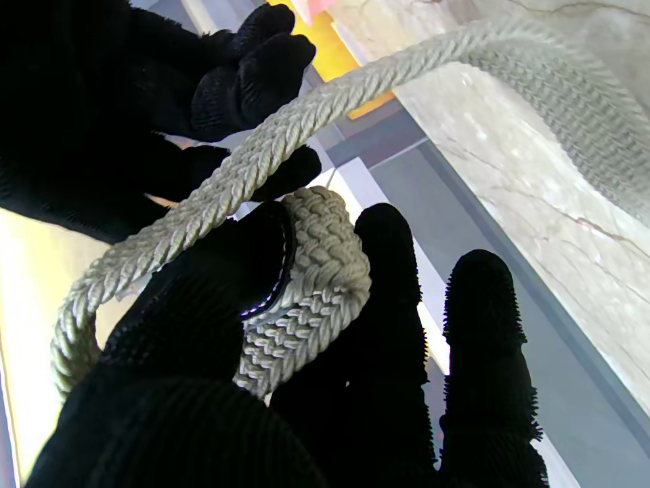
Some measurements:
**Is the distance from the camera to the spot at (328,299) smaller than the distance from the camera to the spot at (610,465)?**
yes

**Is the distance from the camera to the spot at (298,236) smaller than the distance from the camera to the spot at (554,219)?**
yes

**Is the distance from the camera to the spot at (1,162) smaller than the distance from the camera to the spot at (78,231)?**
yes

